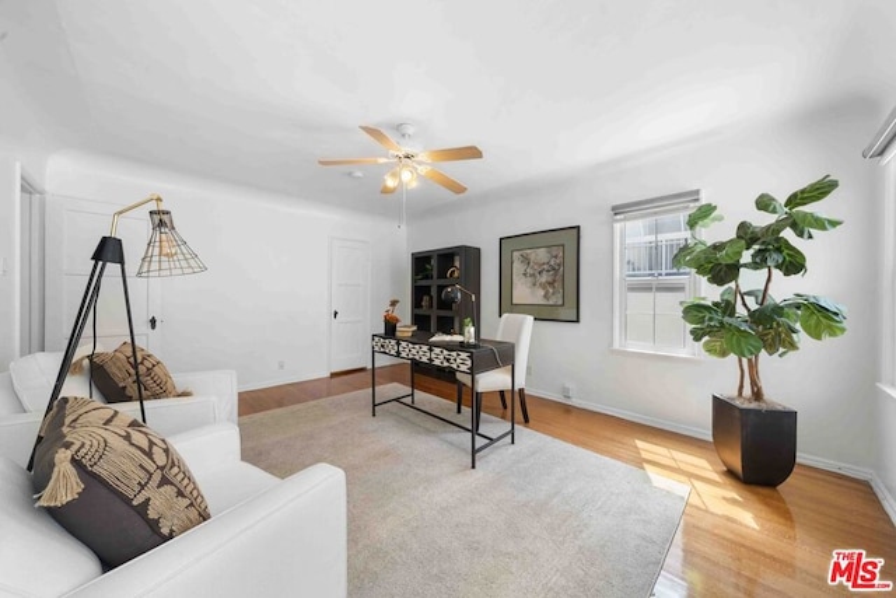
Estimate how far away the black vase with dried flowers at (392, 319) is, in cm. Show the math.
Endpoints: (391, 299), (392, 336)
Actual span ≈ 33.9 cm
Apparent span = sqrt((392 - 391)^2 + (336 - 299)^2) = 37 px
Focal length ≈ 340 px
Depth = focal length * actual span / apparent span = 340 * 33.9 / 37 = 311.5 cm
